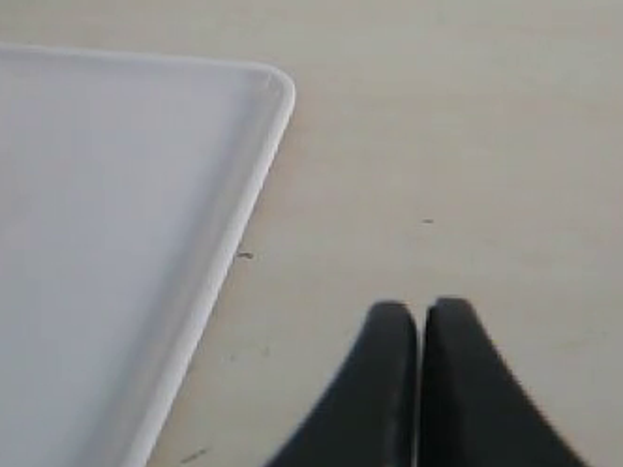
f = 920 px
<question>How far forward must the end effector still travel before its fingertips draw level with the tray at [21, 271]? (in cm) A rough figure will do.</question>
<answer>23 centimeters.</answer>
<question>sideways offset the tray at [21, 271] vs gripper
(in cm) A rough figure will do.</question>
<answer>16 centimeters left.</answer>
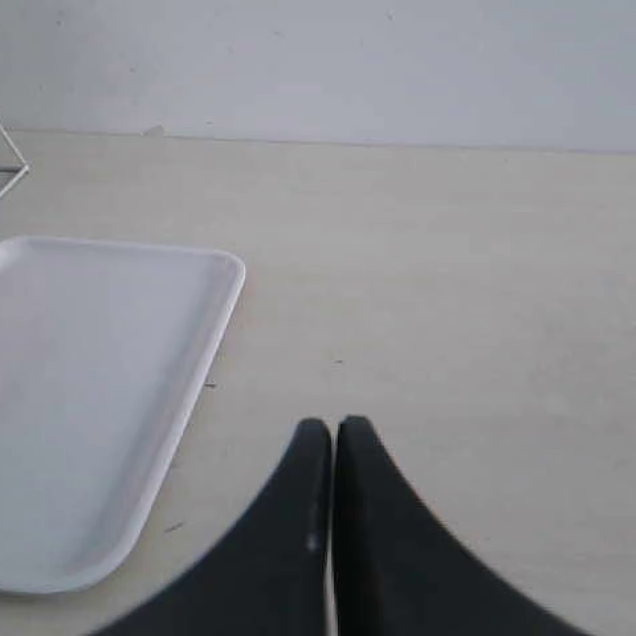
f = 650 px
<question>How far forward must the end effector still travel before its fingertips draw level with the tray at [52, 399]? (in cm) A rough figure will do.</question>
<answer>23 centimeters.</answer>
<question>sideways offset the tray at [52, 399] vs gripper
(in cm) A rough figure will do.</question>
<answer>16 centimeters left.</answer>
